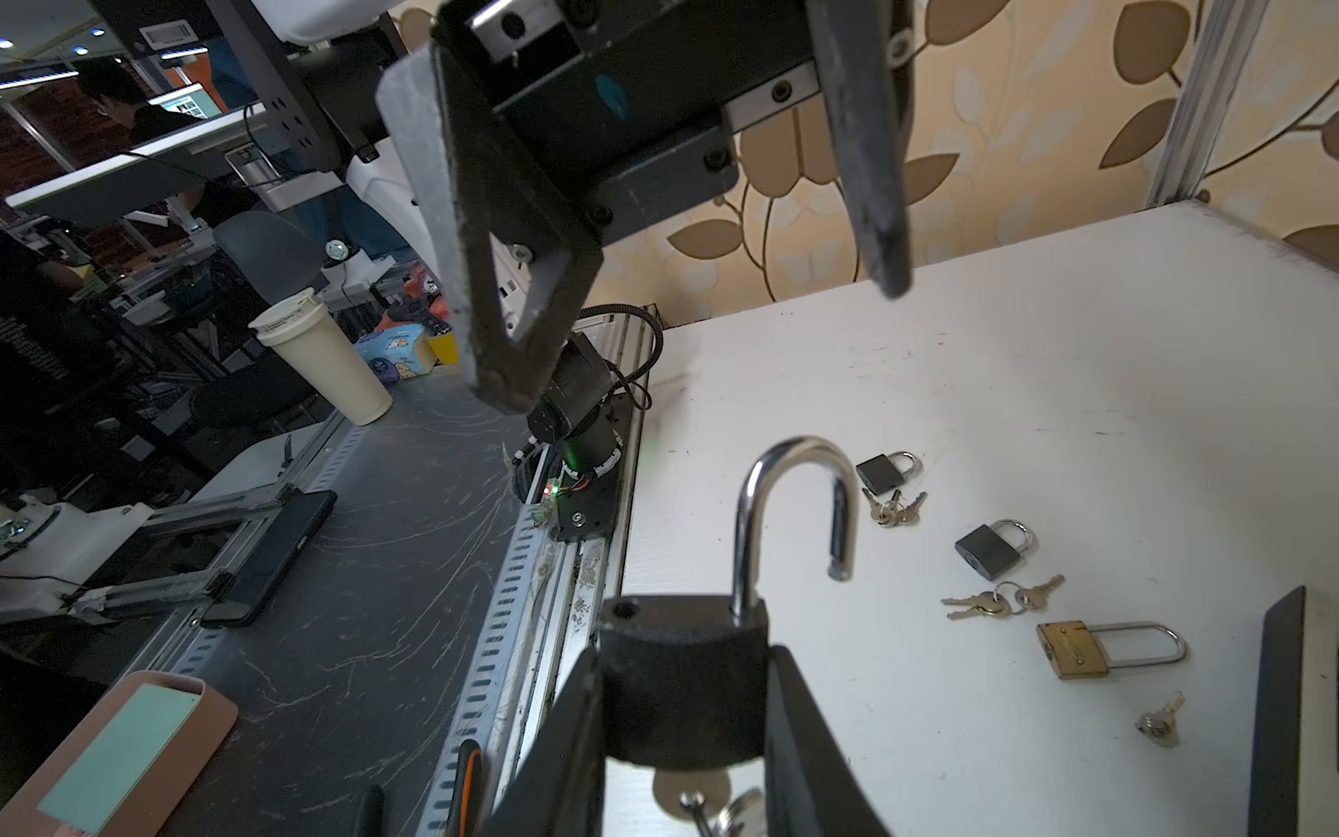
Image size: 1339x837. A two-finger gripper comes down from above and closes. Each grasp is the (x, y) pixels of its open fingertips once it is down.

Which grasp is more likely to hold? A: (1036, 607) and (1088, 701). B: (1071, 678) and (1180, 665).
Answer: A

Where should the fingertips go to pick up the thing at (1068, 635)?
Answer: [[1027, 652], [1119, 649]]

